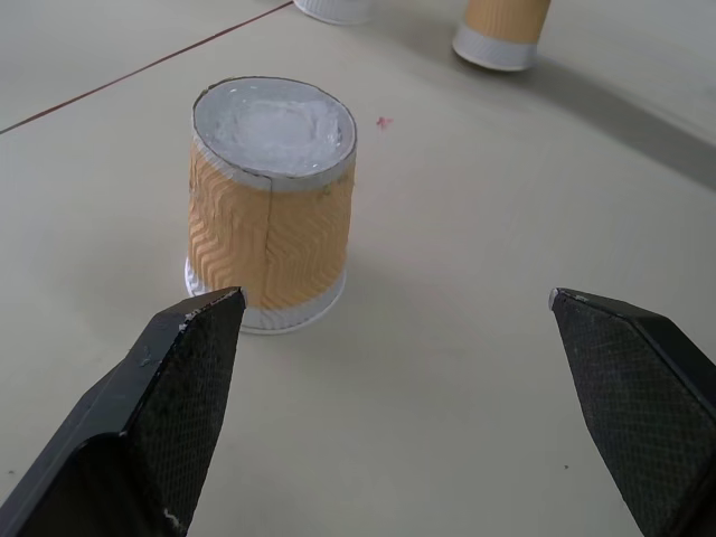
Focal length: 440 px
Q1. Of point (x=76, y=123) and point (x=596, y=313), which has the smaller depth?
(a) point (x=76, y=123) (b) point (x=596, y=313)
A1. b

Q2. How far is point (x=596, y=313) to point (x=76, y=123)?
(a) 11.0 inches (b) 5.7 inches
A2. a

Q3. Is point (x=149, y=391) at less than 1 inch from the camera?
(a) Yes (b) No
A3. b

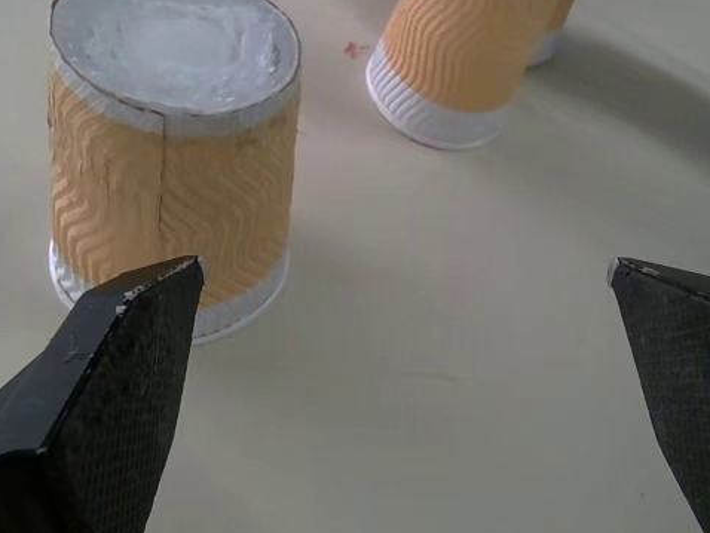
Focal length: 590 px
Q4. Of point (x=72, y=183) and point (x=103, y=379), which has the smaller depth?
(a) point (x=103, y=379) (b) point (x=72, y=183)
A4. a

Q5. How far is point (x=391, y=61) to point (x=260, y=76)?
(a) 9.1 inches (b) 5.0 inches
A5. b

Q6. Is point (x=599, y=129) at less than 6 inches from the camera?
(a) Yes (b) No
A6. b

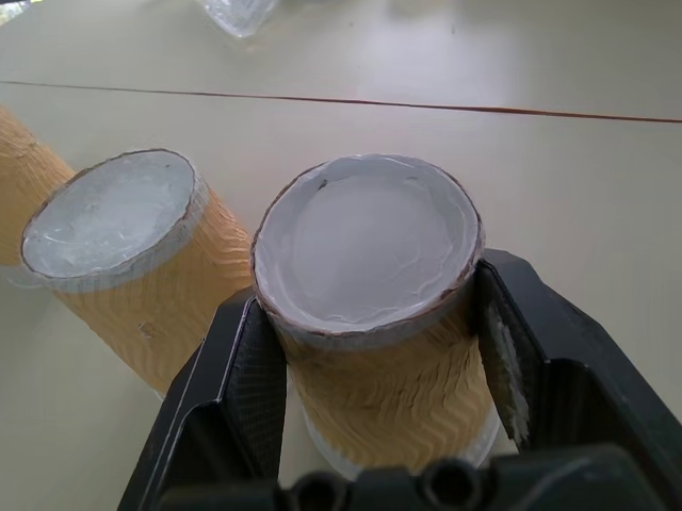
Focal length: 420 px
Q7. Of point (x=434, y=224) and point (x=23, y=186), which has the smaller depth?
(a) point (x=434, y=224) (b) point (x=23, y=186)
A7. a

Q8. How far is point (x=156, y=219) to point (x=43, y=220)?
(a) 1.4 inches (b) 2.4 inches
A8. a

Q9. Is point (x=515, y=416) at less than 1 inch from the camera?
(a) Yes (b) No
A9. b

